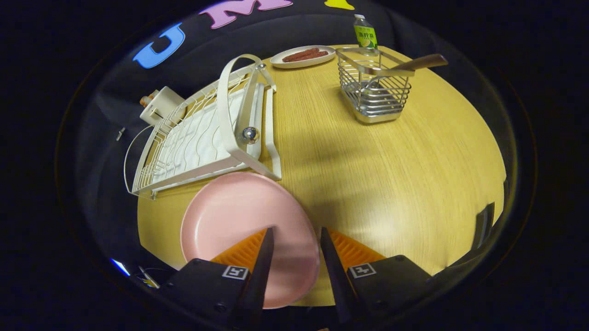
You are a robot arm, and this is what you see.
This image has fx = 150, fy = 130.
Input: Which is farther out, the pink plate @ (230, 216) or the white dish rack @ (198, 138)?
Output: the white dish rack
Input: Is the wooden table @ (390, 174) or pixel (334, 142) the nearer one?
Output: the wooden table @ (390, 174)
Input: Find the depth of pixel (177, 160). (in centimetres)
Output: 27.2 centimeters
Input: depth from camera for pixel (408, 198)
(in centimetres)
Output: 13.4 centimeters
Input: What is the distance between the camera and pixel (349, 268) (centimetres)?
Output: 6.6 centimeters
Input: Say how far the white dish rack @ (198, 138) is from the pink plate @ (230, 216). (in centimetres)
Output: 22.6 centimeters
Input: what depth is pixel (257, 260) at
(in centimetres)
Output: 8.6 centimeters
